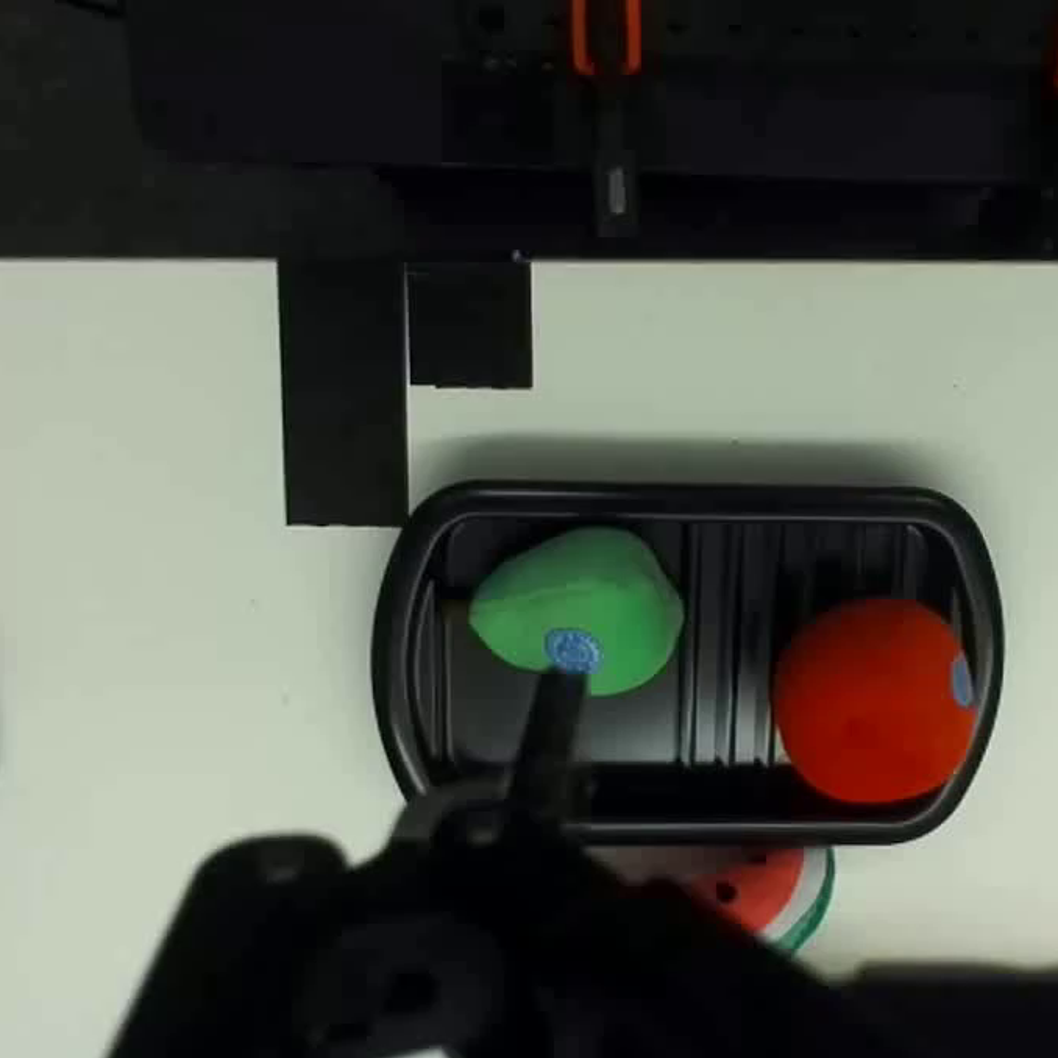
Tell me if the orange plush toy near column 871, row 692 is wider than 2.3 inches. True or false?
true

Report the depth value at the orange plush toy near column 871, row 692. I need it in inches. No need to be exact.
roughly 17 inches

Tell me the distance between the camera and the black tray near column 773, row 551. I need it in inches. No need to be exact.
roughly 19 inches

